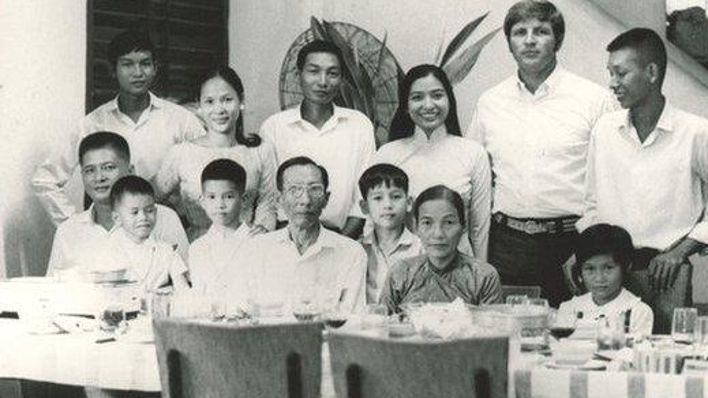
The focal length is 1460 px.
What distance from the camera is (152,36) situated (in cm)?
736

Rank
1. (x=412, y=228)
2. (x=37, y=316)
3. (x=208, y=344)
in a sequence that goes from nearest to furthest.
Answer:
1. (x=208, y=344)
2. (x=37, y=316)
3. (x=412, y=228)

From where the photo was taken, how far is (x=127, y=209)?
564 cm

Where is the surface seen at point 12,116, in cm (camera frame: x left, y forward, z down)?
(142, 609, -34)

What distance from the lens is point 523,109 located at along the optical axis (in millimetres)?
5975

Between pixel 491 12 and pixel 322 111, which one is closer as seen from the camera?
pixel 322 111

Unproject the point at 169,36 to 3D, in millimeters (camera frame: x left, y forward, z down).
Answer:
(941, 7479, -833)

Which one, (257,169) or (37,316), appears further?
(257,169)

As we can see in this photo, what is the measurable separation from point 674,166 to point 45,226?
274cm

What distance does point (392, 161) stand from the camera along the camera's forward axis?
597cm

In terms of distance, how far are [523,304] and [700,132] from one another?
1.25 m

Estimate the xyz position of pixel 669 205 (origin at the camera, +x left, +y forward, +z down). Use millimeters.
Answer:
(-1177, 5469, 23)

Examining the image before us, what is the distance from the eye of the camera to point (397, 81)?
7.35 metres

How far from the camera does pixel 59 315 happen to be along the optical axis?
4887 mm

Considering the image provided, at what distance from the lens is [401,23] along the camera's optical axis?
766 cm

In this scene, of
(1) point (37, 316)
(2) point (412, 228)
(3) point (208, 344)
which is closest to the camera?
(3) point (208, 344)

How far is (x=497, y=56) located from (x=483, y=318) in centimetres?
311

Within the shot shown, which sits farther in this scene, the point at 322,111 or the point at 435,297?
the point at 322,111

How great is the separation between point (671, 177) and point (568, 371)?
1.78 m

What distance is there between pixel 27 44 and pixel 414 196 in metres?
1.78

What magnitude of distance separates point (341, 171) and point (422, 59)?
5.12 ft

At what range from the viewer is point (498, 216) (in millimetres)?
6002

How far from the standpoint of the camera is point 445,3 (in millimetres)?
7521
